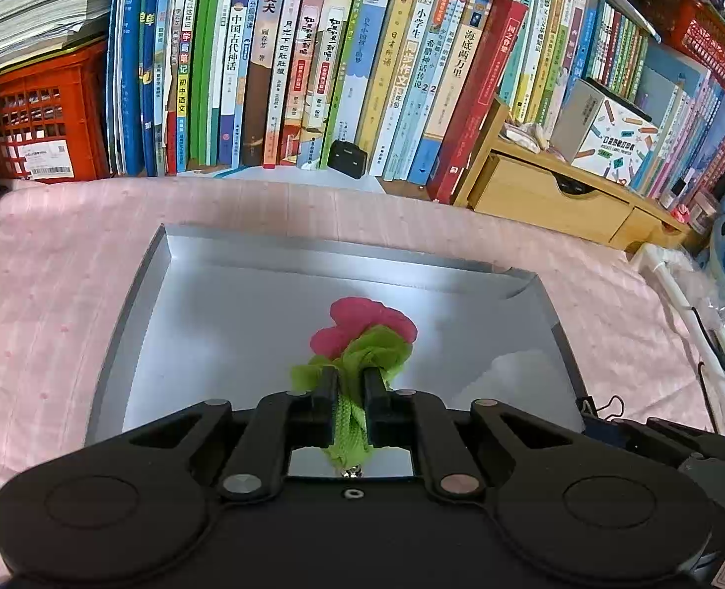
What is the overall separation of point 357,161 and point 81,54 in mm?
295

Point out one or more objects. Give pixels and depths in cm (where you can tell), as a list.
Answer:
- shallow grey tray [122,322]: 17.6 cm
- crumpled green mesh cloth [373,354]
- red crate [38,123]

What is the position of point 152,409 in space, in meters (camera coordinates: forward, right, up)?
(0.177, -0.117, -0.065)

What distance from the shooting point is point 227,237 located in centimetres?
24.1

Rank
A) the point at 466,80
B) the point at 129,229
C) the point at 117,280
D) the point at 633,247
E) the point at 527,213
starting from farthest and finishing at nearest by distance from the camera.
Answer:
the point at 633,247
the point at 527,213
the point at 466,80
the point at 129,229
the point at 117,280

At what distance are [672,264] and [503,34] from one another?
1.330 feet

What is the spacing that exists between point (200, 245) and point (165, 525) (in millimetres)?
224

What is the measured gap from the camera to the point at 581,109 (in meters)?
0.328

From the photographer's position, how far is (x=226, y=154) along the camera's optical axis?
0.341m

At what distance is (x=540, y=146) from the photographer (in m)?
0.355

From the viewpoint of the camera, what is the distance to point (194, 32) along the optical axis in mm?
229

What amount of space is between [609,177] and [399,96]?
11.01 inches

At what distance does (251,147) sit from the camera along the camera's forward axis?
340 millimetres

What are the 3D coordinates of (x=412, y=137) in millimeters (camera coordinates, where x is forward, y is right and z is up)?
(364, 53, 165)

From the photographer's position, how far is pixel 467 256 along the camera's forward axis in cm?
33.7

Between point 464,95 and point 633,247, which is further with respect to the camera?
point 633,247

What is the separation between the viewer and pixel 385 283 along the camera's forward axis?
10.97 inches

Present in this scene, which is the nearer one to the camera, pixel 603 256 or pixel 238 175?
pixel 238 175
